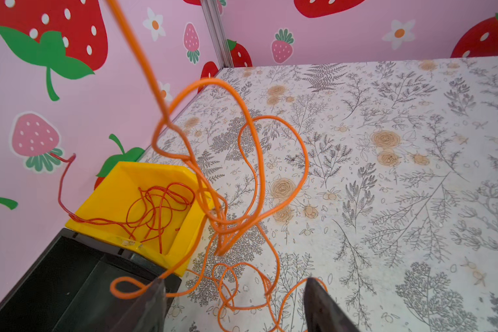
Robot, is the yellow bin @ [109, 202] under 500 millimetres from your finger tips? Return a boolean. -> True
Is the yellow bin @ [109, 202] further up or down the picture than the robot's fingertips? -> Up
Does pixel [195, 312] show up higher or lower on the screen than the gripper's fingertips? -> Lower
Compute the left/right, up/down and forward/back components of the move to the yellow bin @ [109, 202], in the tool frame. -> Left by 202 millimetres; down by 124 millimetres; forward by 233 millimetres
